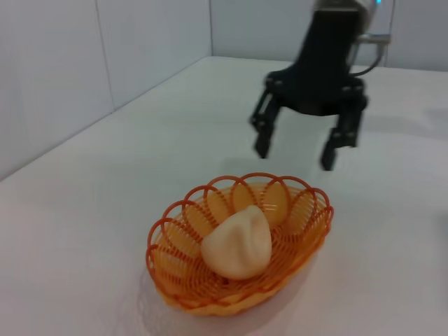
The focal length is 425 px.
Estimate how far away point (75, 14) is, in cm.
56.1
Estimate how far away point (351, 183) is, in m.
0.478
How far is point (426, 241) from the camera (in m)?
0.392
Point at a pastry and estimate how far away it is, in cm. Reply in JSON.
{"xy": [238, 242], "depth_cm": 32.7}
